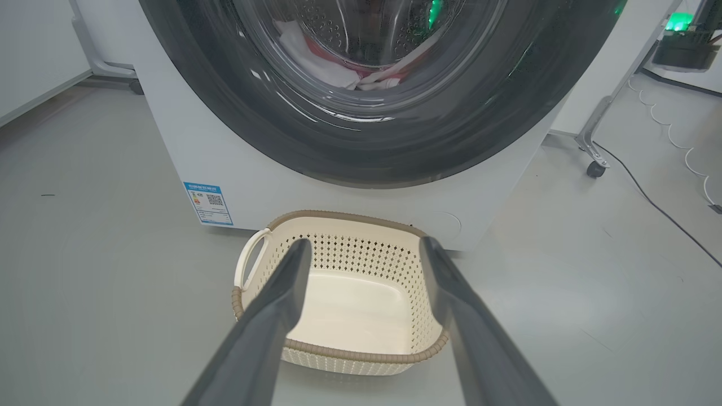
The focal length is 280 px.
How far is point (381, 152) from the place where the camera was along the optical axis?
0.343 m

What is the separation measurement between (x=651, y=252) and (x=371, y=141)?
0.809 m

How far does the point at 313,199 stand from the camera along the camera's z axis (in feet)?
1.497

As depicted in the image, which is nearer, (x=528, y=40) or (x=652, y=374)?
(x=528, y=40)

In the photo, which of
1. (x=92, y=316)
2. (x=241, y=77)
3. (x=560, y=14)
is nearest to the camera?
(x=560, y=14)

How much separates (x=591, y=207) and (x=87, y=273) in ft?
3.795

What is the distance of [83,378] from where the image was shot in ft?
1.109

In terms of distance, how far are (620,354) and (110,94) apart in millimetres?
1494

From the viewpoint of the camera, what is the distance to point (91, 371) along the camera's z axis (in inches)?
13.59

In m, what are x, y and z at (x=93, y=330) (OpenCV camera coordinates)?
(-0.385, 0.190, 0.383)

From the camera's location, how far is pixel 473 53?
0.308 m

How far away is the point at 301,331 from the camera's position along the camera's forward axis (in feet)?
1.357

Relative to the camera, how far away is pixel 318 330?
416 mm

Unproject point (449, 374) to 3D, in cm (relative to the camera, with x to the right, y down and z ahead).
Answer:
(12.8, 25.1, 39.3)

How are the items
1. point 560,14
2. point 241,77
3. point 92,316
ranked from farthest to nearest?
point 92,316 > point 241,77 > point 560,14

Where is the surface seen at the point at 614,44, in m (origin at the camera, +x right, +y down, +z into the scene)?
(0.717, -0.437, 0.735)

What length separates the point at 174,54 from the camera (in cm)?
28.6

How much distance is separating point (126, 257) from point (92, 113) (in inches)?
24.58

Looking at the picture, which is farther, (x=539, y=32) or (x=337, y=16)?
(x=337, y=16)

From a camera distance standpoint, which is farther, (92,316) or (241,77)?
(92,316)

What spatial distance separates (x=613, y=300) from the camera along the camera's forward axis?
0.537 metres

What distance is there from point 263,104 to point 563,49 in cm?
31.5

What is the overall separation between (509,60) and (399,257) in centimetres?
30.5
